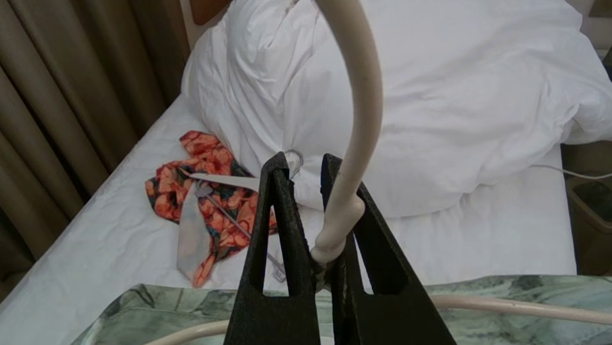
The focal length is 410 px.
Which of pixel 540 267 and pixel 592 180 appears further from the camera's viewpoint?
pixel 592 180

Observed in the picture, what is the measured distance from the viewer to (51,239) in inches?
62.88

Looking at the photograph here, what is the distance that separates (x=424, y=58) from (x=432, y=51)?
25 millimetres

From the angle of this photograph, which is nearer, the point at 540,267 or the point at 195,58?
the point at 540,267

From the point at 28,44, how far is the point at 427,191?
149.6 cm

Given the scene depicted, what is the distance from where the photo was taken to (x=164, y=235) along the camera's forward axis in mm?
1007

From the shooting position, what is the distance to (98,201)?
111.3cm

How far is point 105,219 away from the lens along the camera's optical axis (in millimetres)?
1060

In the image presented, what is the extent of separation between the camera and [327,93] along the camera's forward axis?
917 millimetres

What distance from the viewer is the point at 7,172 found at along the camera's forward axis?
1429mm

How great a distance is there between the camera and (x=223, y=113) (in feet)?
3.746

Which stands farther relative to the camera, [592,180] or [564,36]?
[592,180]

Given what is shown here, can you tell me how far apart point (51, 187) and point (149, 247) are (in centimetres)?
93.0

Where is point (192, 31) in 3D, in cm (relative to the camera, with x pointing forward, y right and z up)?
(151.7, -42.7, 52.5)

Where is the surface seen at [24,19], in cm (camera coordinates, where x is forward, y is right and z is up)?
(145.2, -104.3, 56.6)

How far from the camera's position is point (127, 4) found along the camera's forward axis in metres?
1.852

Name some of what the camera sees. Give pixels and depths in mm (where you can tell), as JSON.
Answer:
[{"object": "cream hanger", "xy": [363, 79]}, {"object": "orange-red garment", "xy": [235, 201], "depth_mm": 1028}]

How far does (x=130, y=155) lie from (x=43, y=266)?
40.4cm
